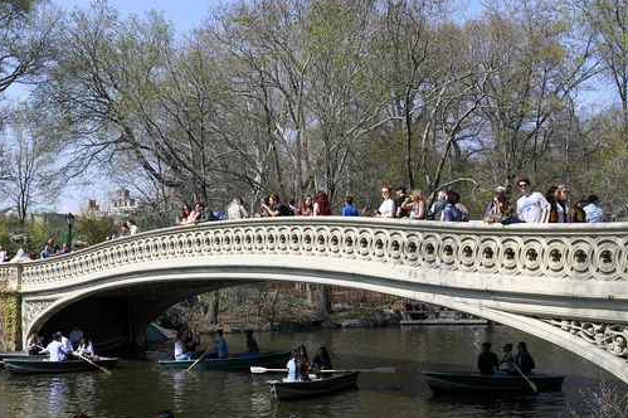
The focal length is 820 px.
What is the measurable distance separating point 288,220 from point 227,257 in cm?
245

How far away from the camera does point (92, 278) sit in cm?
2314

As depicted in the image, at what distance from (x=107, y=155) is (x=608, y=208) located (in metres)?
20.0

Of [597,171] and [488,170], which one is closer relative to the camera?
[597,171]

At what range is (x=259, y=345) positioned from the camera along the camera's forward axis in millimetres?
28684

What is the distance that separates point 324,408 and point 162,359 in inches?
405

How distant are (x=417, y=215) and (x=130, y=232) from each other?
36.2 feet

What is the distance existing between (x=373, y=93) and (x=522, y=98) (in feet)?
19.2

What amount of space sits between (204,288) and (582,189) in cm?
1655

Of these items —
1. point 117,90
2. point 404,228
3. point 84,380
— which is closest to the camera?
point 404,228

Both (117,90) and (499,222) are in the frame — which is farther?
(117,90)

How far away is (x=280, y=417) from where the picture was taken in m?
16.4

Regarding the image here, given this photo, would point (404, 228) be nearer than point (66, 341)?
Yes

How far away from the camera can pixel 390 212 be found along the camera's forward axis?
49.5 ft

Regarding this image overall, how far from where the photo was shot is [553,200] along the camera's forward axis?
12.5 metres

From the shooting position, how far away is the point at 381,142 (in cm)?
3778

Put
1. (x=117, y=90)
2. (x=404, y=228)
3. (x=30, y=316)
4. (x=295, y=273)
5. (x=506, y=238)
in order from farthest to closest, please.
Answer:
(x=117, y=90)
(x=30, y=316)
(x=295, y=273)
(x=404, y=228)
(x=506, y=238)

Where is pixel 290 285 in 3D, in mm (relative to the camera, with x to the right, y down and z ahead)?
(-1099, 3504, 37784)

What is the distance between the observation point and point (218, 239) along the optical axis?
1893cm

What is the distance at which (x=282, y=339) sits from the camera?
1189 inches

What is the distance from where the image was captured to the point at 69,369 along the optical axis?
22.8 metres

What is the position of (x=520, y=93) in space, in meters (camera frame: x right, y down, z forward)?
(7.83, -4.36, 31.56)

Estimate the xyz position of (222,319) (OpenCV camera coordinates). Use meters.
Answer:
(-3.80, 4.55, 33.91)
